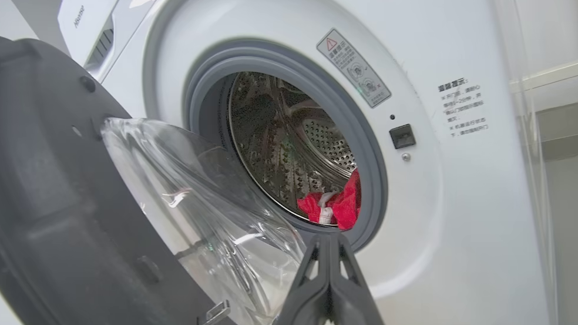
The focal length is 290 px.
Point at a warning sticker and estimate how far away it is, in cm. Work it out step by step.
Pixel: (353, 67)
Edges: (324, 36), (383, 101)
Size in the image = √((383 - 324)² + (101 - 36)²) = 88 px
Physical size ≈ 8.2 cm
Distance from the camera = focal length · physical size / size in the image = 290 · 8.2 / 88 = 27.0 cm
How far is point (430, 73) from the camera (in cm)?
22.8
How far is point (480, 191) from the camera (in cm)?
26.3
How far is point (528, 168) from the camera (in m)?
0.237
